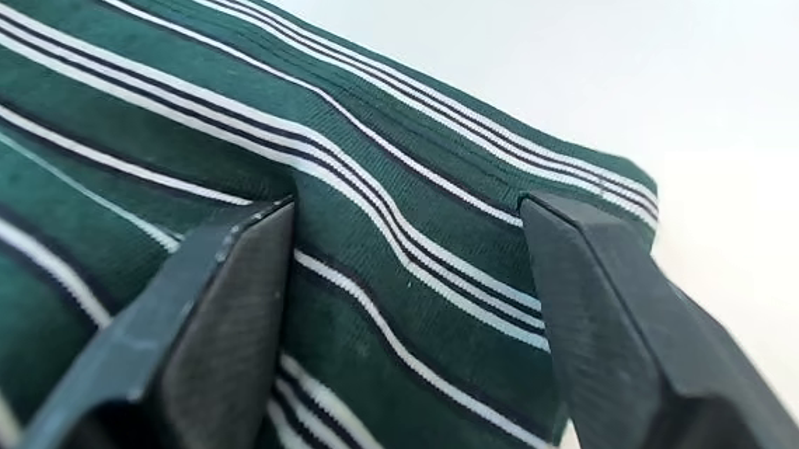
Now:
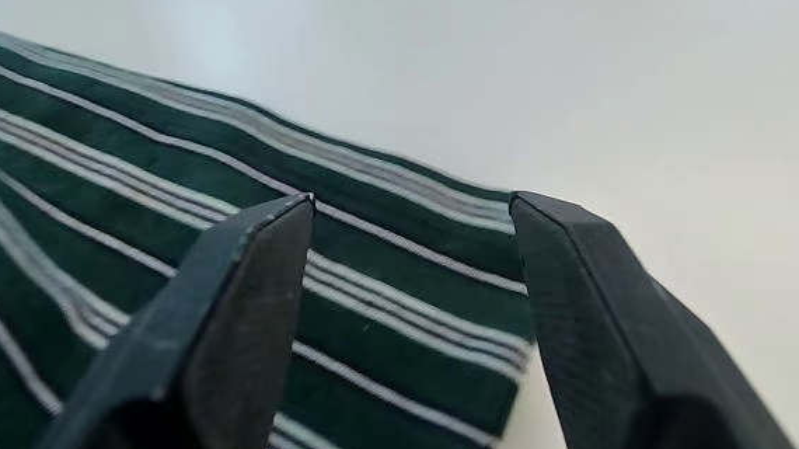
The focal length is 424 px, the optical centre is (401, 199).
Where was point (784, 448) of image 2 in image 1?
on the gripper
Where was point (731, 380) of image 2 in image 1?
on the gripper
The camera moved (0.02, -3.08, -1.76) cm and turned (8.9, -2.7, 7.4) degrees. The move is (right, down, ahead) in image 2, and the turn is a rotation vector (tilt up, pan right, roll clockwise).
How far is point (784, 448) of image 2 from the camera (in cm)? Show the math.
Match in image 1: it moves with the camera, so can't triangulate
Depth by eye ≈ 4.7 cm
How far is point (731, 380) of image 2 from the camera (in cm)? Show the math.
Match in image 1: it moves with the camera, so can't triangulate
Depth by eye ≈ 5.4 cm
